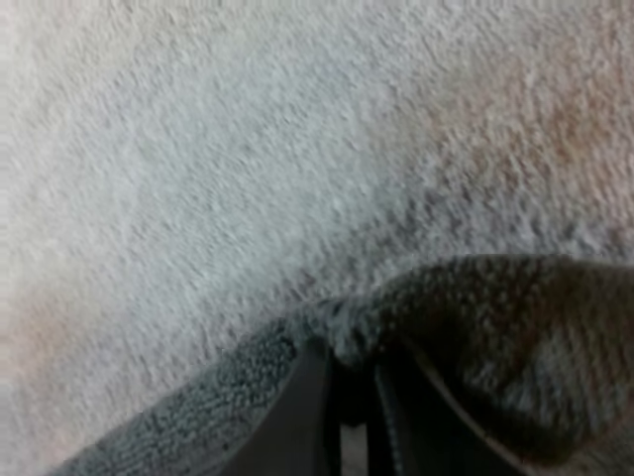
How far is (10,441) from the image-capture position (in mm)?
361

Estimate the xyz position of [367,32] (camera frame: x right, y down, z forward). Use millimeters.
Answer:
(14, -69, 193)

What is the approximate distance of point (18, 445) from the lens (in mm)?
357

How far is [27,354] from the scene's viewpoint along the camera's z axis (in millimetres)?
341

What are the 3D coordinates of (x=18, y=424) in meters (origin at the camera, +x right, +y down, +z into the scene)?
(-0.178, 0.103, 0.353)

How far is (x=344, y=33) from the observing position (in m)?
0.198

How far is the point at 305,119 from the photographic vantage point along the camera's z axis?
0.693 ft

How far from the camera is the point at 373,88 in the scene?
194 millimetres

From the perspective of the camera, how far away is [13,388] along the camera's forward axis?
0.351 meters

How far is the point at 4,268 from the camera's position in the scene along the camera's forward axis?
1.110ft

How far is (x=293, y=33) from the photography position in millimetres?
210
